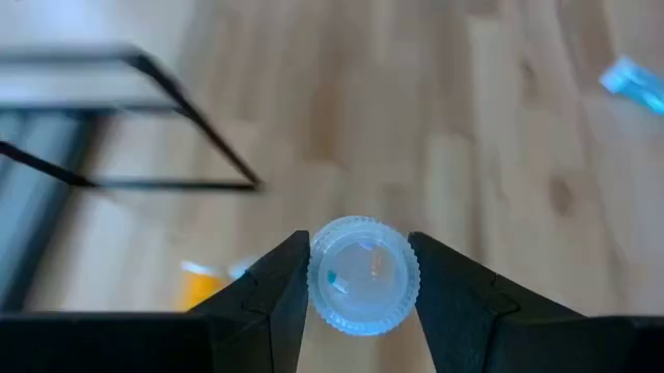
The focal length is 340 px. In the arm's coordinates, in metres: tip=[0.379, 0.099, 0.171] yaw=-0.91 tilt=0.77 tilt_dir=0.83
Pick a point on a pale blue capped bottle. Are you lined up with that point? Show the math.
Pale blue capped bottle: at (363, 275)
Spot straight below the gripper: (365, 247)
Offset right in the picture ≈ 0.000 m
Offset up in the picture ≈ -0.011 m
Picture right, in the arm's axes = (cos(yaw), sin(yaw)) = (cos(-0.91), sin(-0.91)) = (0.614, -0.790)
Picture up, in the arm's axes = (-sin(yaw), cos(yaw)) = (0.790, 0.614)
Move = offset right * picture right + offset up * picture up = 0.000 * (0.614, -0.790) + (-0.011) * (0.790, 0.614) = (-0.009, -0.007) m
Goal = tip + move = (0.379, 0.099) + (-0.009, -0.007) = (0.370, 0.092) m
Distance to move = sqrt((-0.009)^2 + (-0.007)^2) = 0.011 m
Lined up (within 0.02 m)? 0.011 < 0.02, so yes
